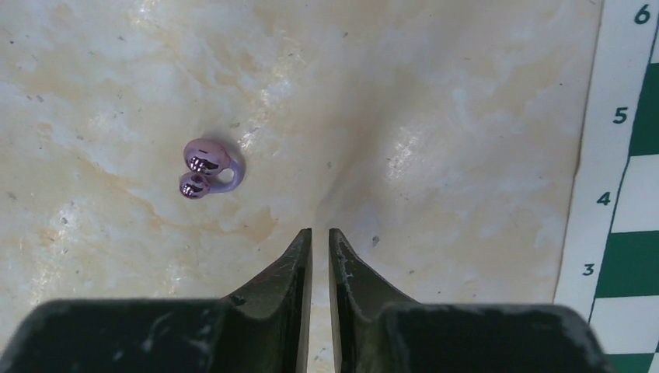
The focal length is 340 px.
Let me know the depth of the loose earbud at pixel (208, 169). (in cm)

14.4

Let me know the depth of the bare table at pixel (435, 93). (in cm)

13.9

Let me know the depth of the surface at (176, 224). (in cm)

16.7

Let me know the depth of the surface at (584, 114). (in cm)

13.9

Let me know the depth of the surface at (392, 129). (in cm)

14.5

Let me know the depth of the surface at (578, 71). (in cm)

13.3

